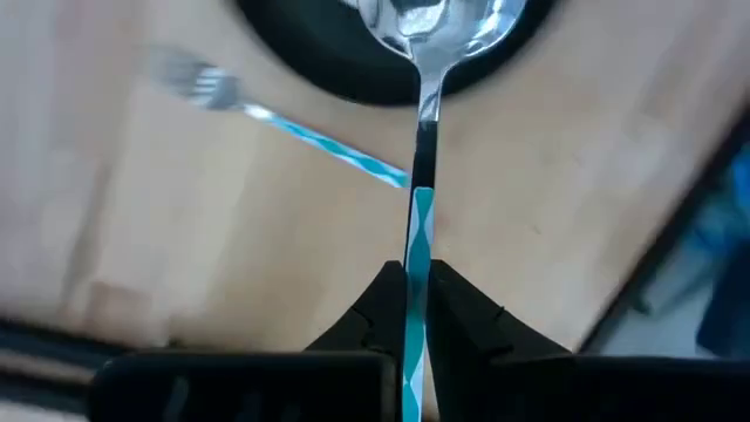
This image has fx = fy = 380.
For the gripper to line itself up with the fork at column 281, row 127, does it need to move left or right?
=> Left
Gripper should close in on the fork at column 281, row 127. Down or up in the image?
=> Up
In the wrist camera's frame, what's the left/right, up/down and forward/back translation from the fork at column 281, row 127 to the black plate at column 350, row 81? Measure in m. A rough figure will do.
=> Right 0.05 meters / up 0.03 meters / back 0.01 meters
